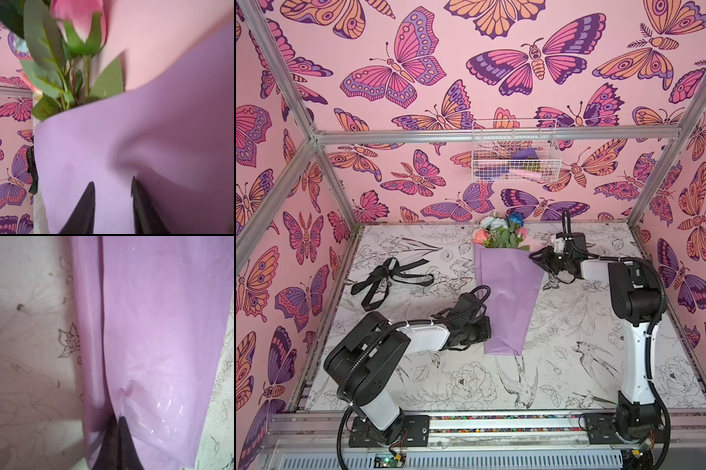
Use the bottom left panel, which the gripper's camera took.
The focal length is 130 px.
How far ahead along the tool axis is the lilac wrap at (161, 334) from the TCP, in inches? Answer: 1.3 inches ahead.
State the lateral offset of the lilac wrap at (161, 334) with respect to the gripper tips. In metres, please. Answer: Something like 0.035 metres right.
